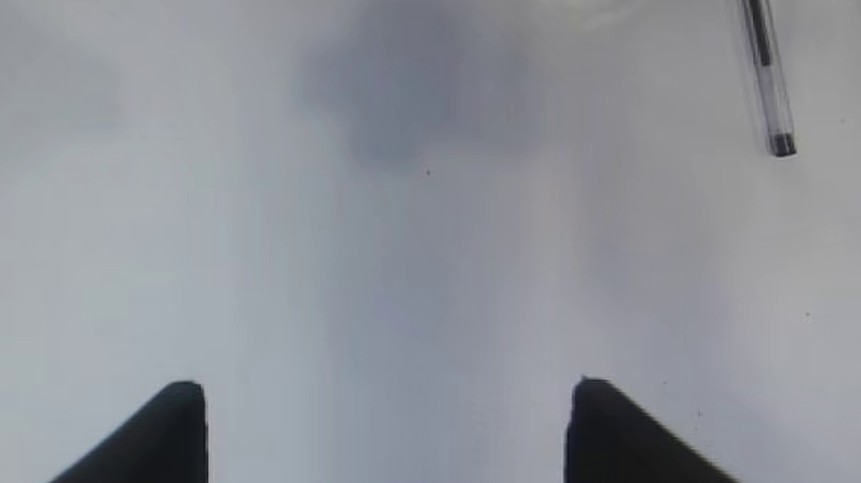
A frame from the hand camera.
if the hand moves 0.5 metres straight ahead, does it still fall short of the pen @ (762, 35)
no
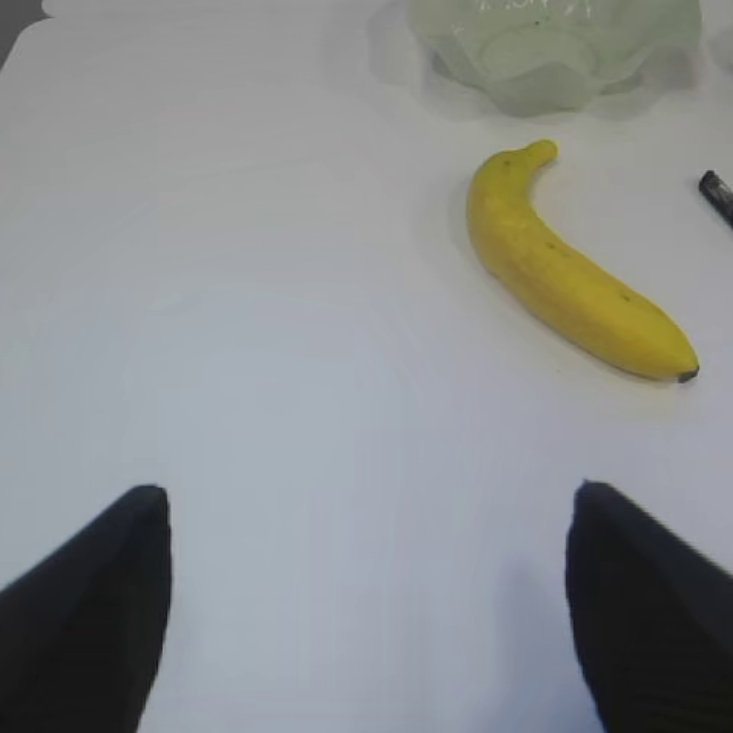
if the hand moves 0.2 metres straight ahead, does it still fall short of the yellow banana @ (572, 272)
yes
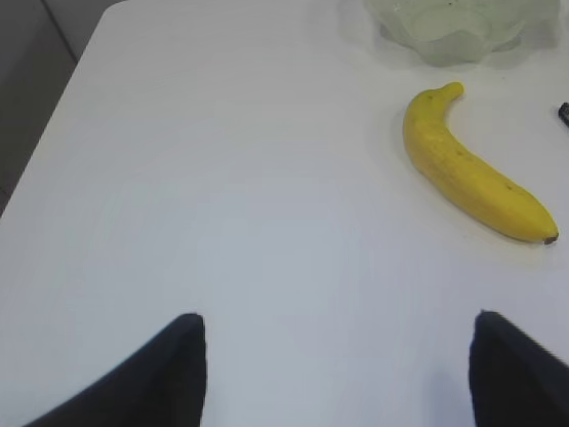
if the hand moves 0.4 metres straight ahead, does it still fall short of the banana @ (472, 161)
no
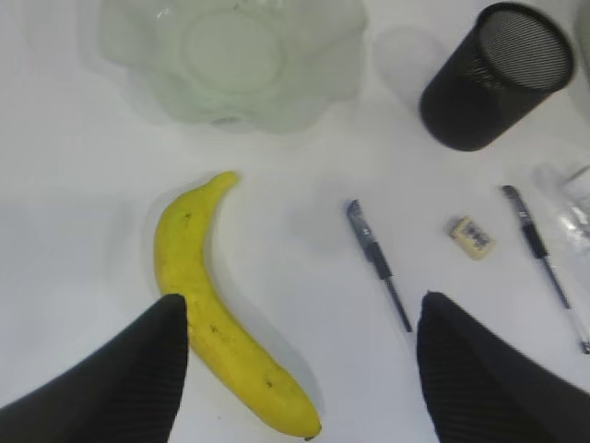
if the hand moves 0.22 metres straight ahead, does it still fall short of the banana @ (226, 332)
no
